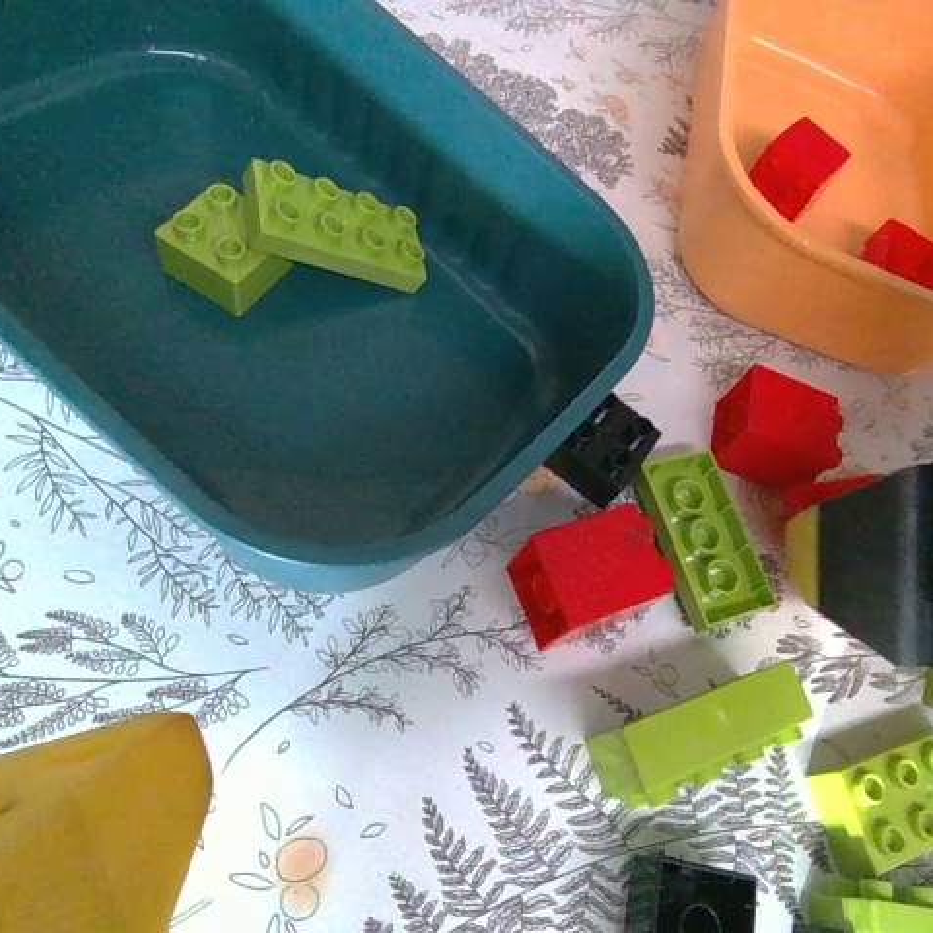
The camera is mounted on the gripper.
### Tell me the distance between the camera and the lime green brick at [310, 222]. Report lengths in mm.
Roughly 257 mm from the viewpoint.

### What is the longest measurement of the lime green brick at [310, 222], in mm?
Around 63 mm, longest side.

### Let me know the depth of the orange tub at [900, 78]. Report lengths in mm.
That's 445 mm.

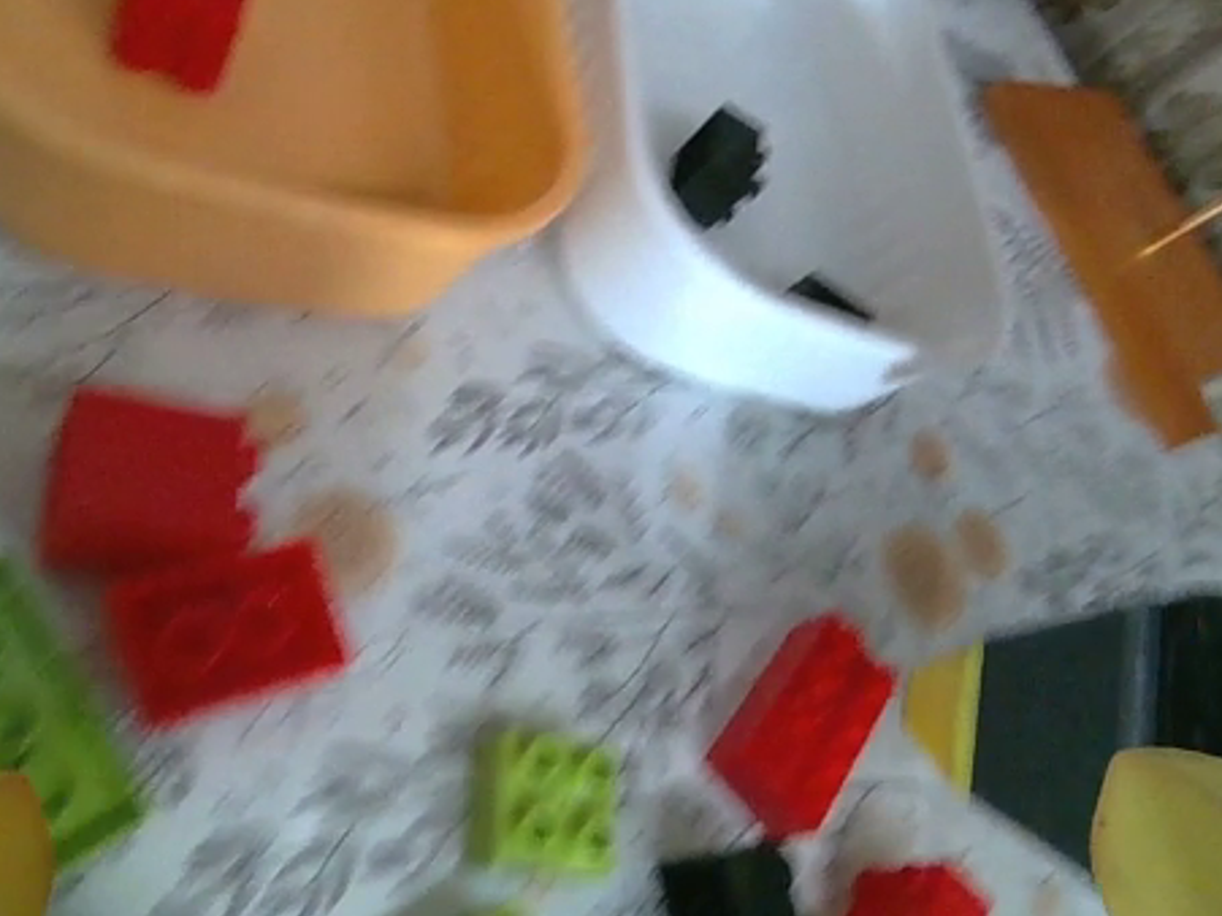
### Tell me the distance between the camera and the orange tub at [386, 136]. Report lengths in mm.
Roughly 339 mm from the viewpoint.

### Let me know the depth of the lime green brick at [543, 787]. Report lengths in mm.
That's 254 mm.

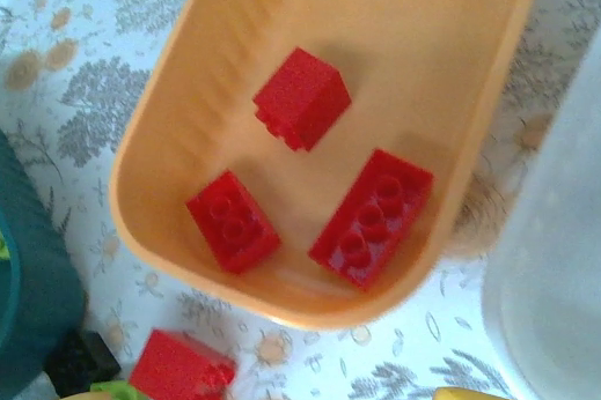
### Tell me the distance between the camera and the red lego at [301, 102]. Report lengths in mm.
Roughly 233 mm from the viewpoint.

